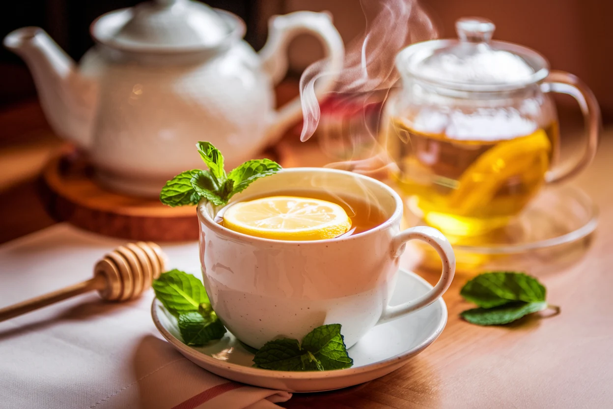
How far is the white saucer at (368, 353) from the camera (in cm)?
66.4
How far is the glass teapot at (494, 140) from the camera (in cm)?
78.8
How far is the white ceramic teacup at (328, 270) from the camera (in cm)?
64.7
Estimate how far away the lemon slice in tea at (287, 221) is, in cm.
66.8
